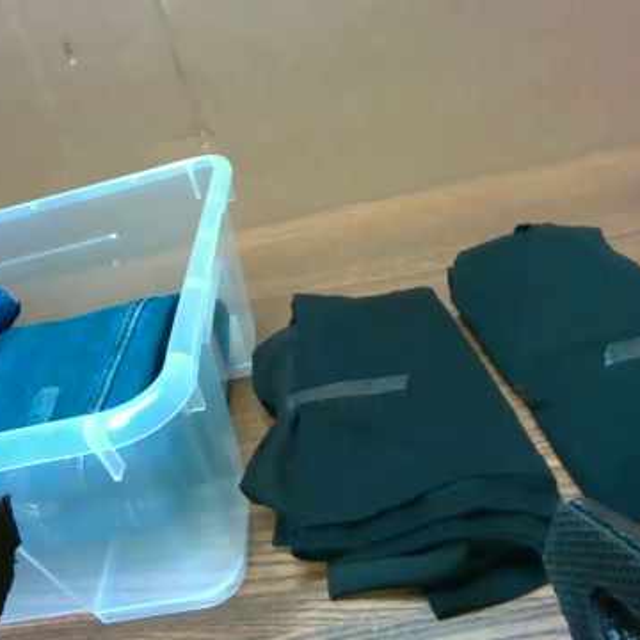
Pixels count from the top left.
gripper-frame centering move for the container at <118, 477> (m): left by 0.058 and down by 0.065
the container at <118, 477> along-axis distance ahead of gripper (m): 0.089
